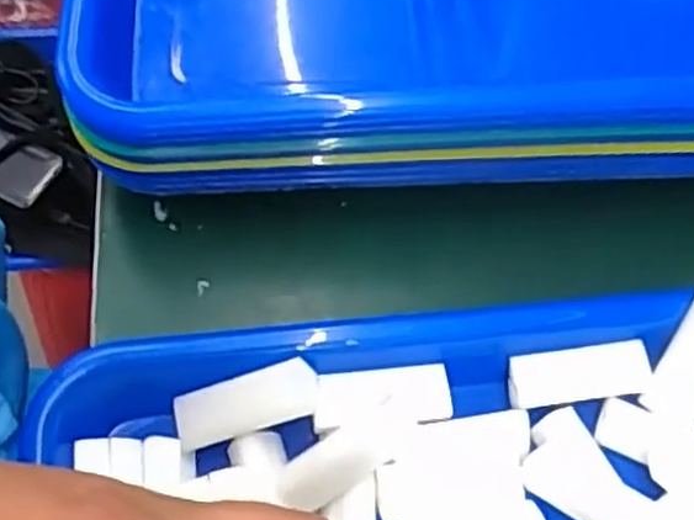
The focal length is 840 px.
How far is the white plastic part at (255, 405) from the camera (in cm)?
26.9
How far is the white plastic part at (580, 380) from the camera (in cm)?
28.3
